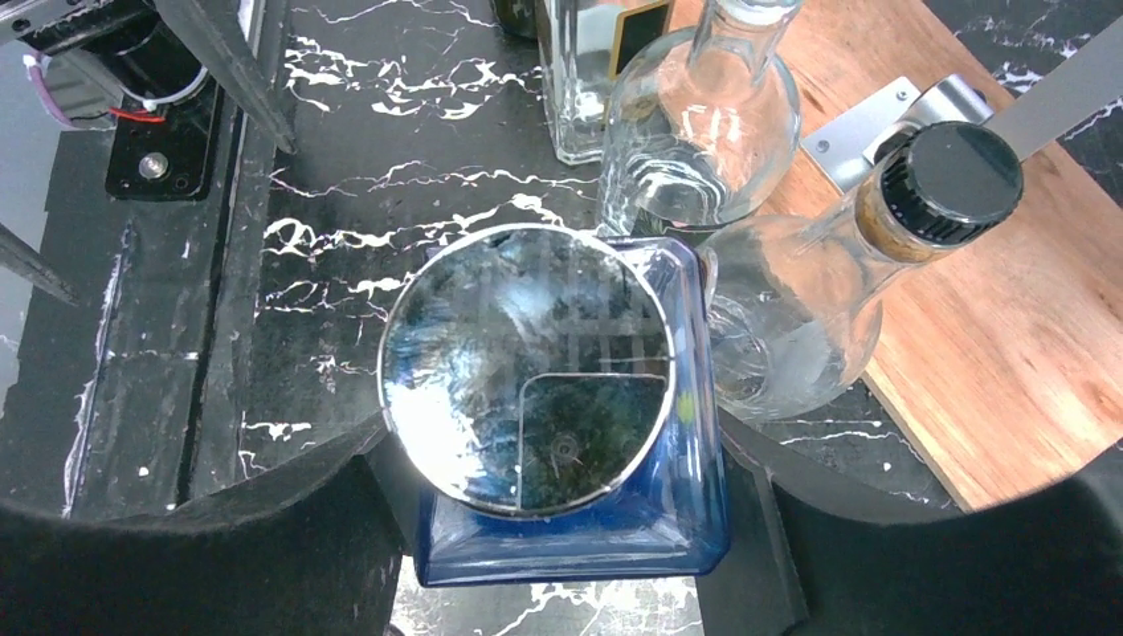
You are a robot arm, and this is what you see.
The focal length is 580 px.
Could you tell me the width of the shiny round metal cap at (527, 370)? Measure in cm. 4.7cm
